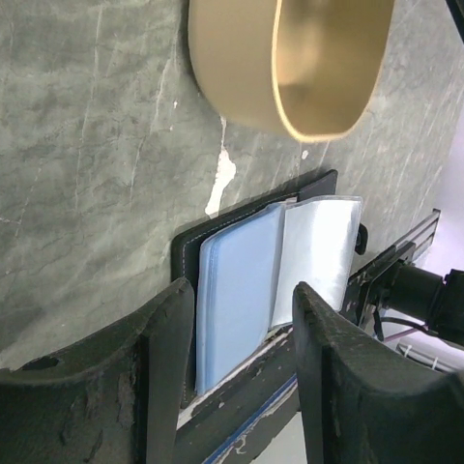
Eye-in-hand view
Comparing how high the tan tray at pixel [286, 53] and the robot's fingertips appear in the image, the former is higher.
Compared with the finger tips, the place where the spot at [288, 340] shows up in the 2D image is lower.
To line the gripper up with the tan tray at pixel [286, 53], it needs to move 0.019 meters right.
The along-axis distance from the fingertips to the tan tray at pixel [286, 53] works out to 0.121 meters.
